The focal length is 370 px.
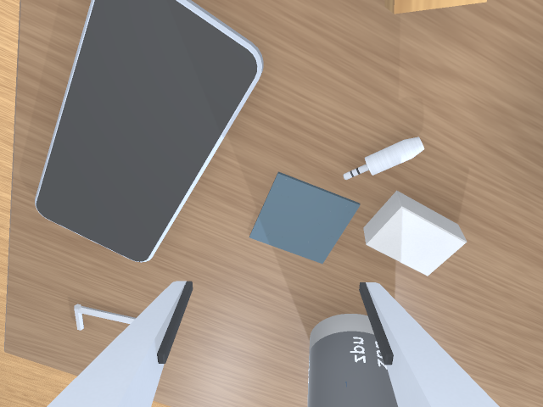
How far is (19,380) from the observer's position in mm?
2171

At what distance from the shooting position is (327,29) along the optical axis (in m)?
0.160

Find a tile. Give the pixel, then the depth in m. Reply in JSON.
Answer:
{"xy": [303, 218], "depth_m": 0.216}

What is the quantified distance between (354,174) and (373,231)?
36 millimetres

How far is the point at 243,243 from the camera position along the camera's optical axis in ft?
0.772

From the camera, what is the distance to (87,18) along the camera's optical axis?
162mm

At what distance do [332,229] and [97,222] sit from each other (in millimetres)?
144

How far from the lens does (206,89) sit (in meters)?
0.173

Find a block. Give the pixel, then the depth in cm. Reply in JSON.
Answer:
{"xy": [413, 234], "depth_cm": 19.5}

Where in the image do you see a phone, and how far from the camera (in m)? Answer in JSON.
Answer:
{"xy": [142, 119], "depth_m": 0.186}

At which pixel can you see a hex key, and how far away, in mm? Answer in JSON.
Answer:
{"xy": [98, 314], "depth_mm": 287}

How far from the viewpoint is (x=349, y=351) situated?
236mm

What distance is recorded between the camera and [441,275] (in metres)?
0.232

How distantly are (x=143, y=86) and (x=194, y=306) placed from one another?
16.6cm

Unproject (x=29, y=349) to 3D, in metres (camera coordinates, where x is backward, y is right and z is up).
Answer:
(-0.335, -0.217, -0.132)

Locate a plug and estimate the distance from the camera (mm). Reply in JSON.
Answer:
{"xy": [389, 157], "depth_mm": 180}

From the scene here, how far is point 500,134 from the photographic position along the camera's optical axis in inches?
6.96

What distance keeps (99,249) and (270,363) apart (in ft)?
0.536

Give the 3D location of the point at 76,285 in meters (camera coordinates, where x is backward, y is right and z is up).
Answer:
(-0.277, -0.145, -0.061)
